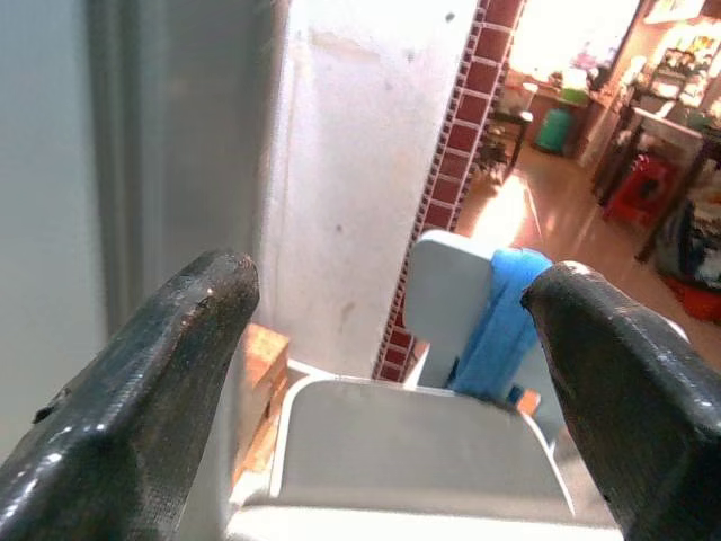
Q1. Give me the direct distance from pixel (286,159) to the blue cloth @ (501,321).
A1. approx 552mm

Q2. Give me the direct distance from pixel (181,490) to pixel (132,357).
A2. approx 25mm

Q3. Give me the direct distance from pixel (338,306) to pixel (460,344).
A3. approx 403mm

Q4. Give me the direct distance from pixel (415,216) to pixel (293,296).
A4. approx 350mm

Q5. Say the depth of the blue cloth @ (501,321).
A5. Roughly 613mm.

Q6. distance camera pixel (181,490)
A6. I'd estimate 72mm.

